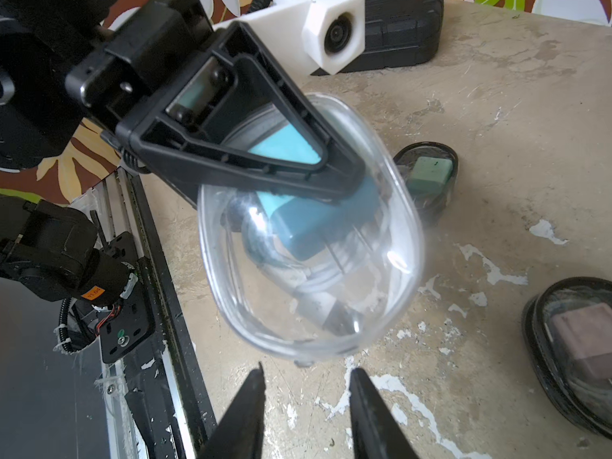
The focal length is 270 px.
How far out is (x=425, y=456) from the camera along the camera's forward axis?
22.1cm

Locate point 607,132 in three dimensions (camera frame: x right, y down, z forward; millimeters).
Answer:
(345, -103, 313)

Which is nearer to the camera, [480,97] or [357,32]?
[357,32]

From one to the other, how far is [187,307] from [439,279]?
1.026ft

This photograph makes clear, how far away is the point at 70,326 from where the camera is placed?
389mm

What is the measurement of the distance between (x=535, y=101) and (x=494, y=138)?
7.9 centimetres

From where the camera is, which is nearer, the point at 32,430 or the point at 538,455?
the point at 538,455

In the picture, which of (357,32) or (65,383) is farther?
(65,383)

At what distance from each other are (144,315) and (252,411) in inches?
14.14

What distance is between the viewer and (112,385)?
12.95 inches

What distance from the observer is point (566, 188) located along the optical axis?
0.29 m

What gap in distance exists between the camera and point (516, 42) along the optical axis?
1.407 ft

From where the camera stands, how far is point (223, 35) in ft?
0.34

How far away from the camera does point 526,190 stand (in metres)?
0.31

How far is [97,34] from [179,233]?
331mm

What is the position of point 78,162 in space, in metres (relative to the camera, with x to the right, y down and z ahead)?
(-0.465, -0.126, 0.550)

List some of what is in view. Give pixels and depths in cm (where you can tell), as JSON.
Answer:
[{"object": "teal plug", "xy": [317, 226], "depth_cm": 9.8}, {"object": "table", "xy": [548, 114], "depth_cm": 34.7}, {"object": "clear pouch", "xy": [313, 289]}, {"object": "pink pouch", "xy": [607, 361], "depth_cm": 19.7}, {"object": "green pouch", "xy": [427, 177], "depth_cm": 31.5}]

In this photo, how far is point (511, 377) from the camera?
0.756 ft
